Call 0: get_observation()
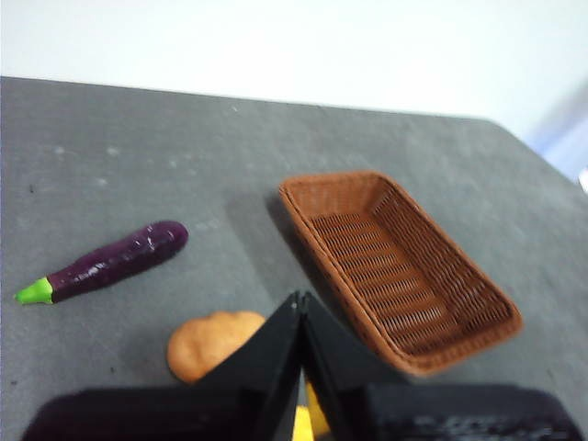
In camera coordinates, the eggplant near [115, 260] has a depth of 413 mm.
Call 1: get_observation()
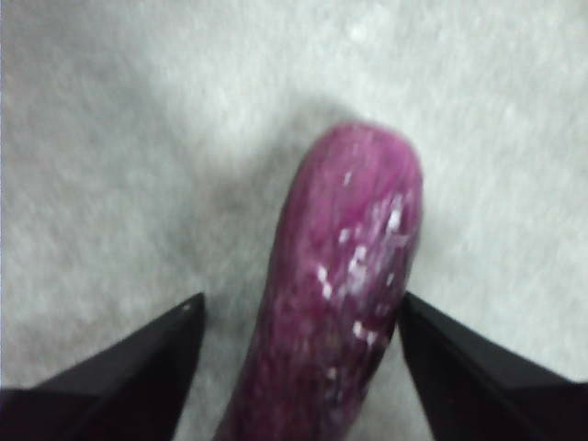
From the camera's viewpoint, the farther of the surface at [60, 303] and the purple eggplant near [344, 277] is the surface at [60, 303].
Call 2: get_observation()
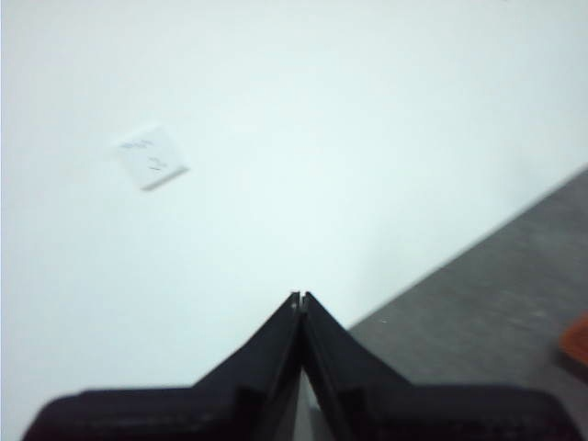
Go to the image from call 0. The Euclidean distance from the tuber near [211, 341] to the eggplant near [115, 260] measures 140 mm.
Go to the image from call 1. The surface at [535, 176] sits 148 mm from the camera.
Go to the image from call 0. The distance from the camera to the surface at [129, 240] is 430 mm.
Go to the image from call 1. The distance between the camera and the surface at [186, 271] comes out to 142 mm.
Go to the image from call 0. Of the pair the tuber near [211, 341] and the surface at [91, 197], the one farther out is the surface at [91, 197].
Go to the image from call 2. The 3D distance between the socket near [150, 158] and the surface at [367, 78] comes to 440 mm.
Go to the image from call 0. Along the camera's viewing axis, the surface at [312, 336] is 99 mm out.
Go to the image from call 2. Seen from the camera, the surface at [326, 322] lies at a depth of 105 mm.
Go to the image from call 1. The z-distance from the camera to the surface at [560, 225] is 149 mm.
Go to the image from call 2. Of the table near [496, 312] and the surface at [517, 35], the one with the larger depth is the surface at [517, 35].
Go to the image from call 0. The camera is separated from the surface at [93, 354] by 370 mm.
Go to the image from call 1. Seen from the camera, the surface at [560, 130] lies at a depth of 148 mm.
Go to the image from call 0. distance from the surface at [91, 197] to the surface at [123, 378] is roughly 241 mm
